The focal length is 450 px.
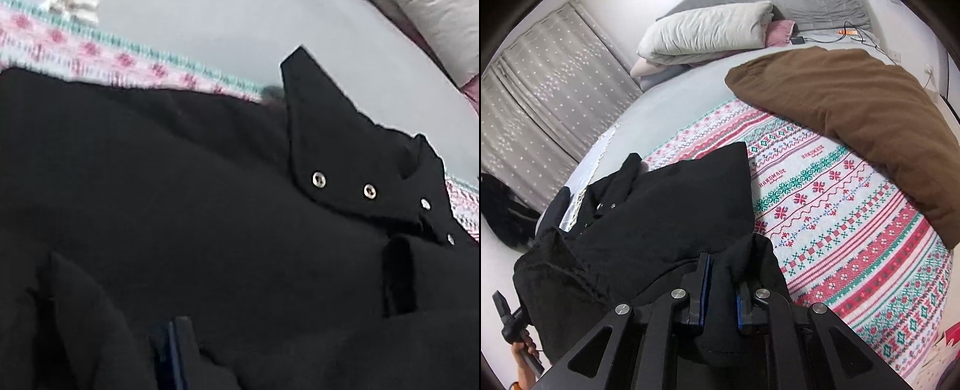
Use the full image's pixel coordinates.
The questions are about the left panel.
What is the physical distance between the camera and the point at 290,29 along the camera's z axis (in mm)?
580

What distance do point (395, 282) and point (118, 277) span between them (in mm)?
185

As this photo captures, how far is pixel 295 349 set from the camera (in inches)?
7.80

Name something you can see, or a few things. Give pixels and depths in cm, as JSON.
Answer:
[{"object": "black coat", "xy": [189, 211], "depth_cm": 19.7}]

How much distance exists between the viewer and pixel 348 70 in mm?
604

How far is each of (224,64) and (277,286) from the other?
24.9 cm

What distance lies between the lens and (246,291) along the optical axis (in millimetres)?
200

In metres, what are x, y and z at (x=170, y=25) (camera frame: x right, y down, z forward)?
(-0.058, -0.157, 0.395)

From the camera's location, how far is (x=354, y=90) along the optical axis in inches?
22.18

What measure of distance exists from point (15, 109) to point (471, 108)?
4.003 ft

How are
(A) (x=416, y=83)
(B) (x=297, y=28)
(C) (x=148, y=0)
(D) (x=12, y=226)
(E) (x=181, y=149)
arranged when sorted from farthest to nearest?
1. (A) (x=416, y=83)
2. (B) (x=297, y=28)
3. (C) (x=148, y=0)
4. (E) (x=181, y=149)
5. (D) (x=12, y=226)

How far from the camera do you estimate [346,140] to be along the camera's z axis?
33.8 cm

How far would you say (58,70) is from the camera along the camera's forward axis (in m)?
0.269

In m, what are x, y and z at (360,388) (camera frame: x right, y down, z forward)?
(0.059, 0.085, 0.188)

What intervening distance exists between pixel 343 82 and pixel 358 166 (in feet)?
0.861

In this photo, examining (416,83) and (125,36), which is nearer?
(125,36)

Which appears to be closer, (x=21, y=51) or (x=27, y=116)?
(x=27, y=116)

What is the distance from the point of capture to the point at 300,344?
0.202m
